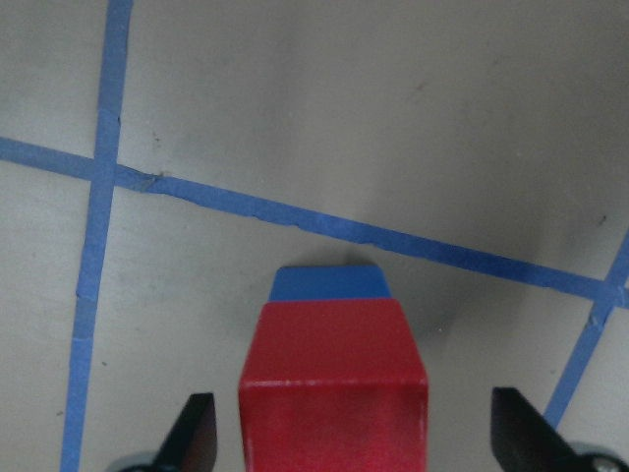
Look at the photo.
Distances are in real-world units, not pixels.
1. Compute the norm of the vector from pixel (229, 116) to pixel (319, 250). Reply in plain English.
Looks like 70 mm.
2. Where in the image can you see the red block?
(334, 383)
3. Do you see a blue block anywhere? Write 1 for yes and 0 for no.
1
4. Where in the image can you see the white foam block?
I don't see any white foam block in this image.
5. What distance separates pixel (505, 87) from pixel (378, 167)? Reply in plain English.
61 mm
